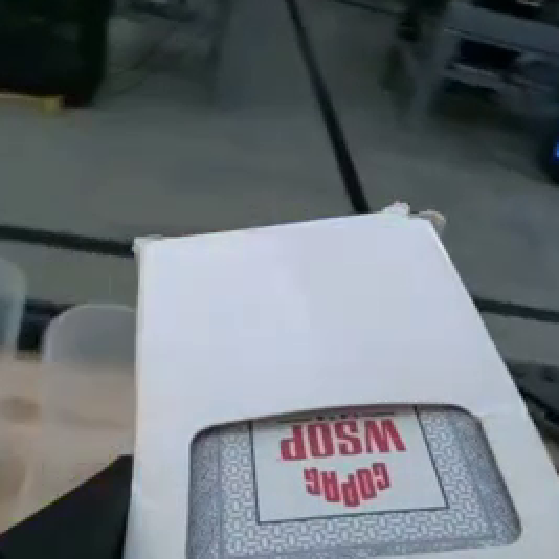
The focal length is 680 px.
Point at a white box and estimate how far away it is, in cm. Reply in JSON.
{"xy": [306, 317], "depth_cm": 11.6}
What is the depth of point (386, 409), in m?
0.101
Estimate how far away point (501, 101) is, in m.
3.632
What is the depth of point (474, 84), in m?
3.400
